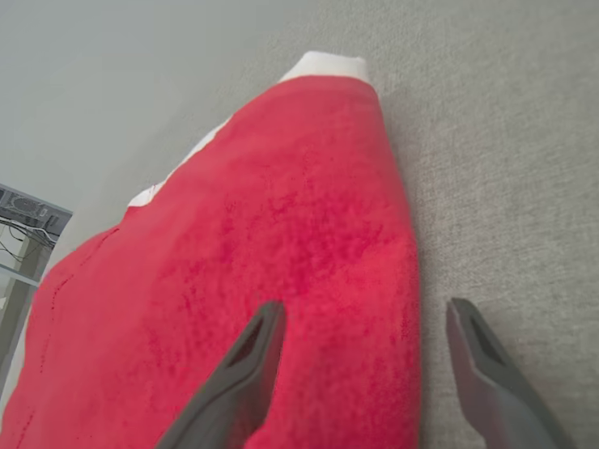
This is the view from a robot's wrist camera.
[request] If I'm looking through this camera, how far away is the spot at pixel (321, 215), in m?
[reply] 0.122 meters.
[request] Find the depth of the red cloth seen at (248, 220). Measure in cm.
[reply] 13.1 centimeters.
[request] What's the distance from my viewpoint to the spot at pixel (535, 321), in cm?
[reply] 9.2 centimeters.
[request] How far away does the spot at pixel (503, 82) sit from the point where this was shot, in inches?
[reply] 5.3 inches.
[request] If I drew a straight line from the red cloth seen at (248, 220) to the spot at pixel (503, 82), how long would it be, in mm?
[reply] 98 millimeters.
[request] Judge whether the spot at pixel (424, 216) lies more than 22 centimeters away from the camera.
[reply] No.
